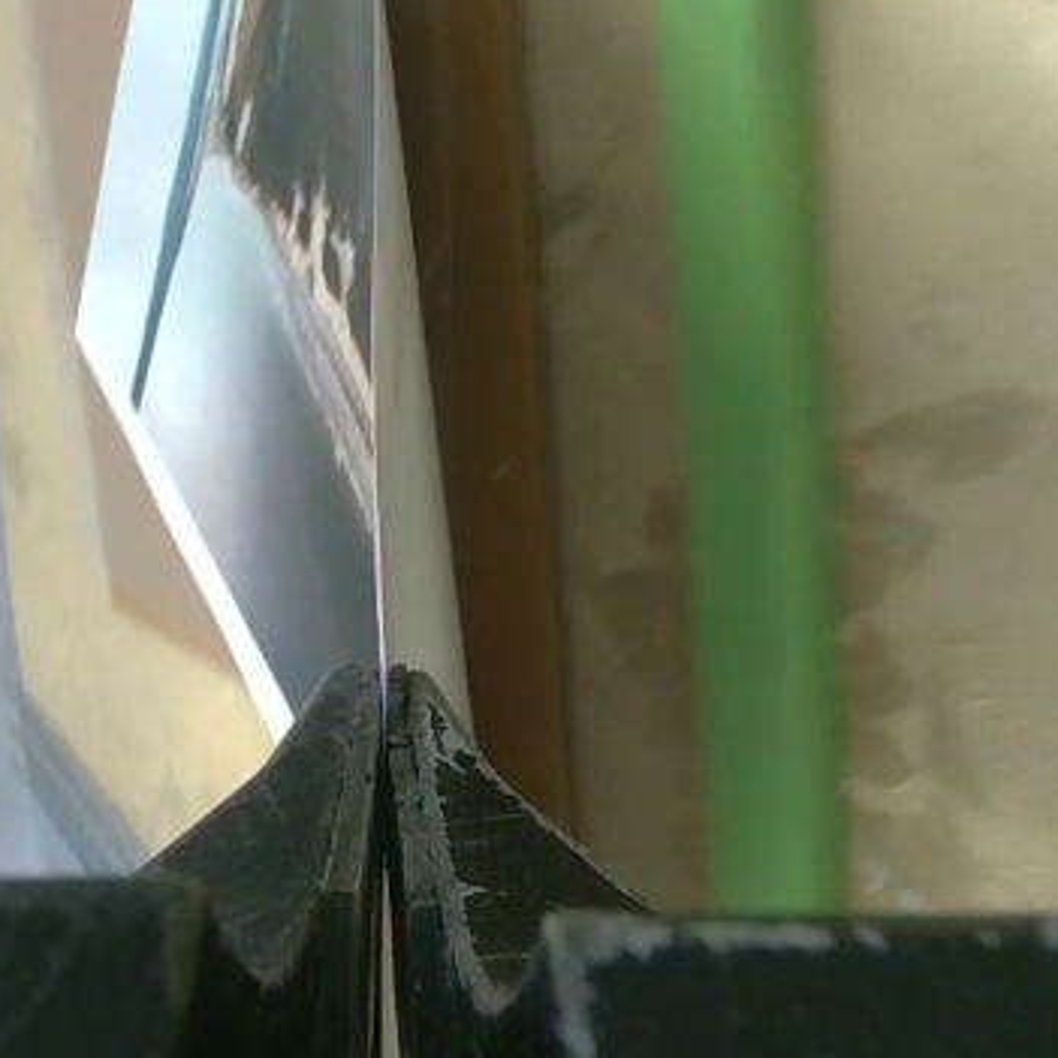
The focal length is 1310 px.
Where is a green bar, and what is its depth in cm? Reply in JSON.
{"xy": [755, 372], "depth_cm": 21.6}
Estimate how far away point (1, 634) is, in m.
0.769
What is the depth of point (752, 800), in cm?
23.5
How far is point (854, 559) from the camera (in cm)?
22.8
